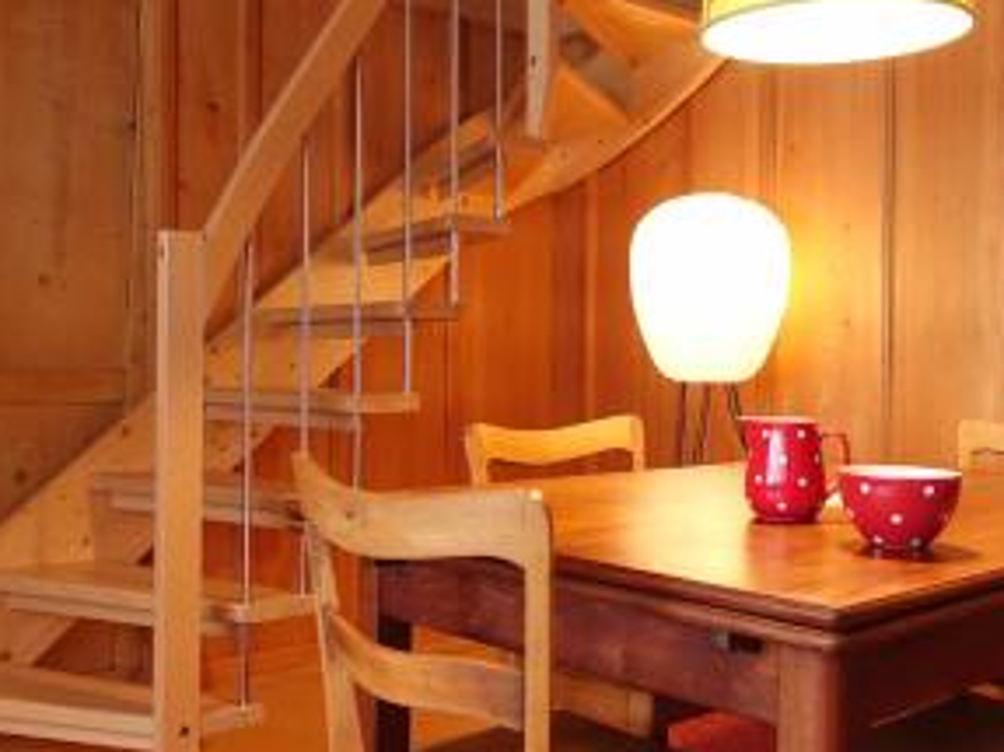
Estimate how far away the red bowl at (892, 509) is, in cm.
140.8
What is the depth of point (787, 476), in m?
1.641
